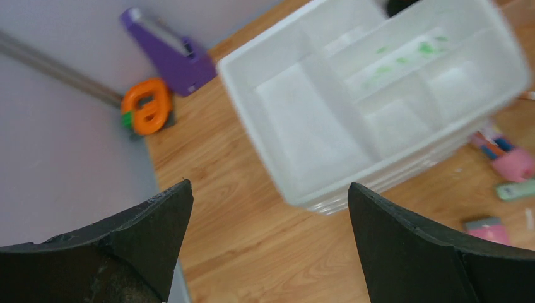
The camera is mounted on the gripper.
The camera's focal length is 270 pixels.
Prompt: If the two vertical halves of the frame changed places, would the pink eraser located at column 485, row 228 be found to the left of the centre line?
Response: yes

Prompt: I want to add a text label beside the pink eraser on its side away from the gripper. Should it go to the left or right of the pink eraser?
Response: right

